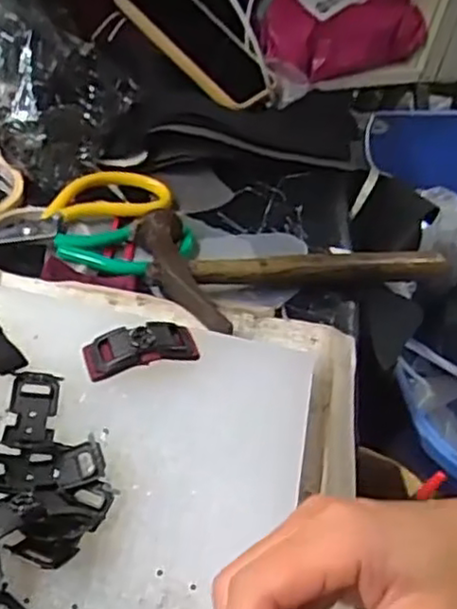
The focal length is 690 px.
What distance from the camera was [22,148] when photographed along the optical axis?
1.832 ft

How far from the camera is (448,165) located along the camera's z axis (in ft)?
3.18

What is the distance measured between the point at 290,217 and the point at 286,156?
6.5 centimetres

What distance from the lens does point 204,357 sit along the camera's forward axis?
1.335 feet

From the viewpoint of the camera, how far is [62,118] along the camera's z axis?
55.9cm

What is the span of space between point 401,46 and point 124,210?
0.38 metres

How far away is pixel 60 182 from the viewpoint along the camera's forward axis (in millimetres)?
564

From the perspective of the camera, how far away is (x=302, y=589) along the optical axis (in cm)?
21.4

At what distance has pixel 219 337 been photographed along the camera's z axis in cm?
41.9

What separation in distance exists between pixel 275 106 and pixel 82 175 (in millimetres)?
212

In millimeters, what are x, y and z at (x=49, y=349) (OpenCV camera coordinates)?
(-105, 26, 392)

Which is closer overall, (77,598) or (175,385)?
(77,598)

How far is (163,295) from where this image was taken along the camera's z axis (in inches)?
18.53

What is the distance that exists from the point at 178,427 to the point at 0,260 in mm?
219

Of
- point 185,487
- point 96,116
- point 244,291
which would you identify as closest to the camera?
point 185,487

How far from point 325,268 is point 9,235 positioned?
23.3 cm

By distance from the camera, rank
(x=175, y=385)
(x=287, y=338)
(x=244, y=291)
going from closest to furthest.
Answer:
(x=175, y=385) → (x=287, y=338) → (x=244, y=291)

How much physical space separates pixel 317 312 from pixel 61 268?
0.19m

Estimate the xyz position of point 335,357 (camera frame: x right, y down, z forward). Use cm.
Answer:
(6.9, 3.6, 45.7)

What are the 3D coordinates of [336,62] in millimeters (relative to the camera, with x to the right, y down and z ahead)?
(104, -235, 722)

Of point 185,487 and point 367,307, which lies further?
point 367,307

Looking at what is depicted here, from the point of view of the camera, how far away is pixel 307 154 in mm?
630
